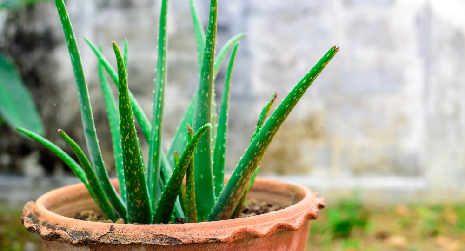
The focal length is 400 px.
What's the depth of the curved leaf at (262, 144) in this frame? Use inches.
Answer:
15.1 in
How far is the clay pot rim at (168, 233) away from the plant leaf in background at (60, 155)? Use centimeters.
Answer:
16.6 cm
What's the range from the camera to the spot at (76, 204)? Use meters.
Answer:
0.528 m
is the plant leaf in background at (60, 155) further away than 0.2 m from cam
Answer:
yes
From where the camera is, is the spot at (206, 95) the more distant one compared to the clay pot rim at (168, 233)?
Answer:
yes
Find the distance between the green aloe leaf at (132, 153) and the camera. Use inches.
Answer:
15.3 in
